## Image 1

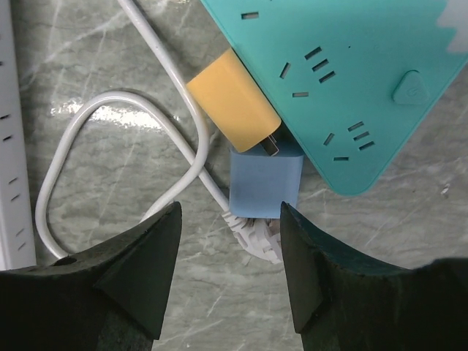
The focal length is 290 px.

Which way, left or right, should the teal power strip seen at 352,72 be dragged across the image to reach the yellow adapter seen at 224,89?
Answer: Left.
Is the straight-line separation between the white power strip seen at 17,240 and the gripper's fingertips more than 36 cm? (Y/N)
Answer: N.
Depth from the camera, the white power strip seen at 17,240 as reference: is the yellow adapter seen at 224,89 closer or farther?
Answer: Closer.
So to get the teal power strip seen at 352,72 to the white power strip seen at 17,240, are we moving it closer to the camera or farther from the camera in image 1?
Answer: Farther.
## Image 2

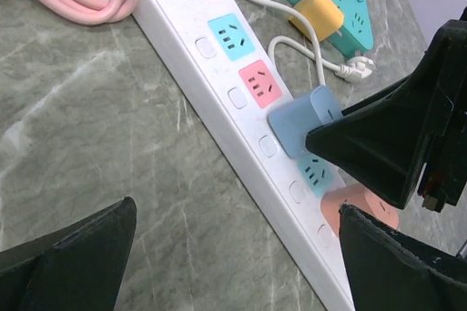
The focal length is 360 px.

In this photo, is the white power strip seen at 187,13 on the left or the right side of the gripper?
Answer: Left.
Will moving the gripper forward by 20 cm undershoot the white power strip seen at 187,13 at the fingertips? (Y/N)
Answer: N.
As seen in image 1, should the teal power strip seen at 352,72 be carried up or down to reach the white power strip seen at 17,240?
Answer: Down.
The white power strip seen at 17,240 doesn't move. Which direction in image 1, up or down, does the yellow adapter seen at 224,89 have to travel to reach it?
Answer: Down.
